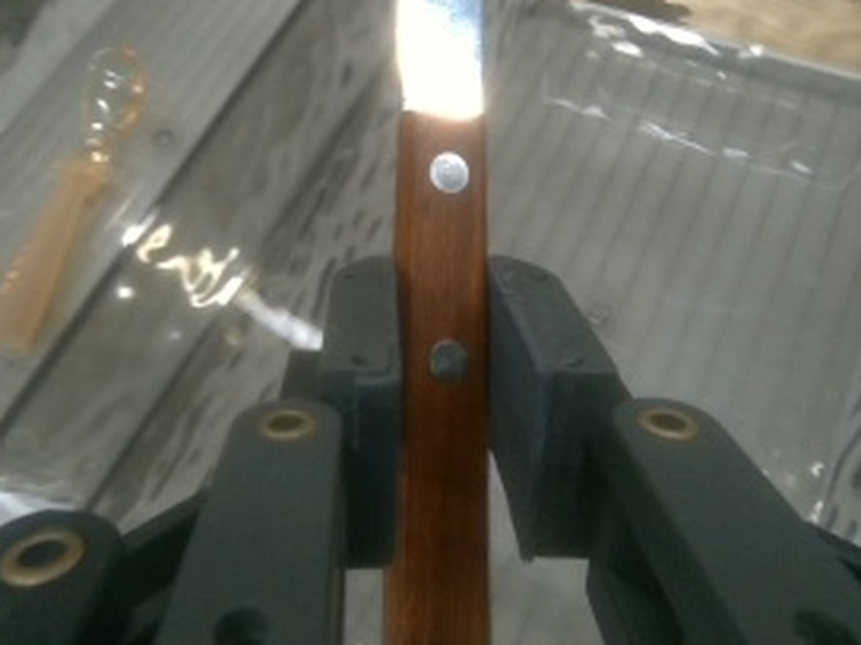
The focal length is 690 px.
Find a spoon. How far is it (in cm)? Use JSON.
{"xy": [115, 71], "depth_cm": 28.1}
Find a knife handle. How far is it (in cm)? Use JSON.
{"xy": [33, 276], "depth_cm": 24.6}
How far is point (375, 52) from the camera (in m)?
0.25
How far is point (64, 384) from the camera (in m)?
0.17
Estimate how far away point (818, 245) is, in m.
0.22
